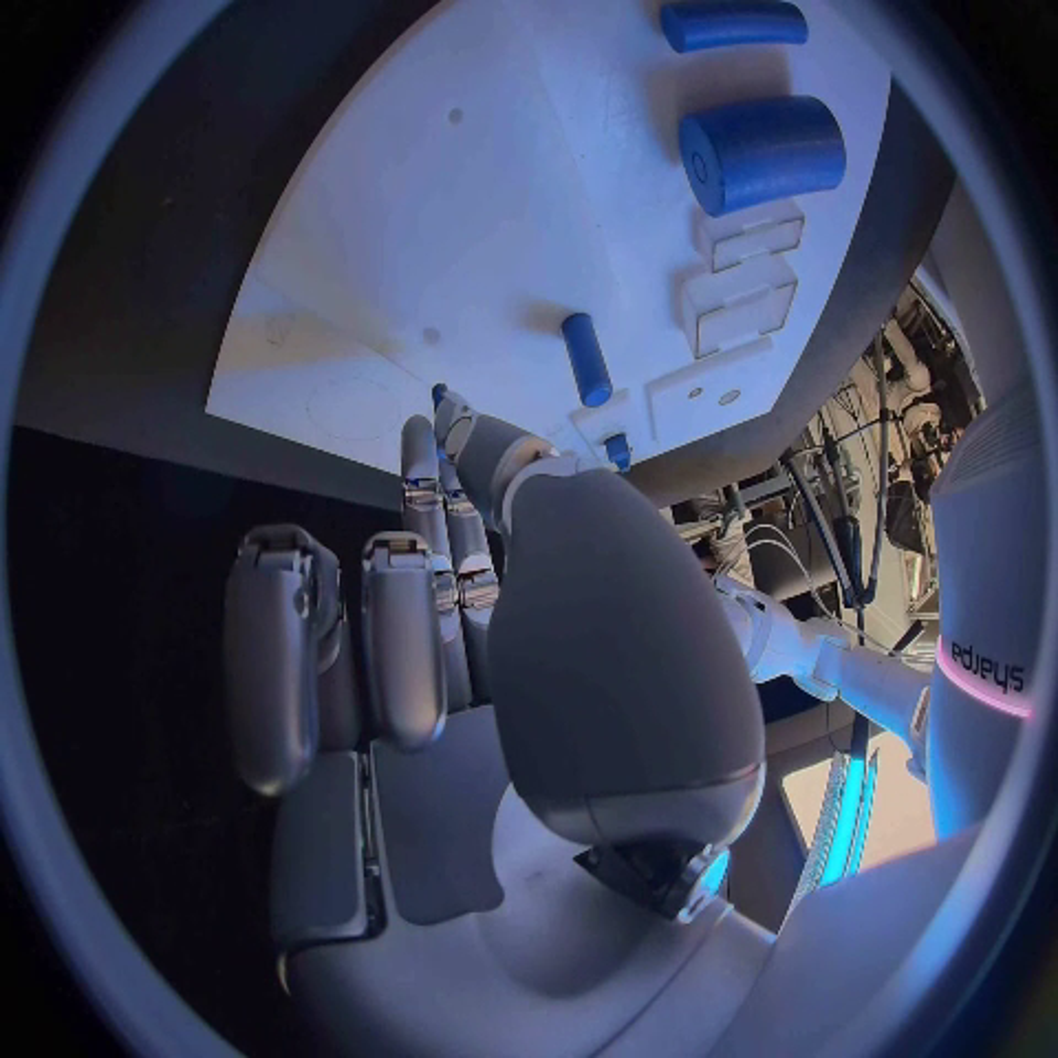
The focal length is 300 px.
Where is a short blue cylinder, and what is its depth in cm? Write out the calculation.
Pixel: (585, 358)
Endpoints: (575, 316), (599, 403)
Apparent span = √((599 − 575)² + (403 − 316)²) = 90 px
Real span ≈ 3.9 cm
Depth = focal length × real span ÷ apparent span = 300 × 3.9 ÷ 90 = 13.0 cm
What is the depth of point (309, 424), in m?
0.165
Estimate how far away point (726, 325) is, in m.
0.135
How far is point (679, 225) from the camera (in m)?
0.099
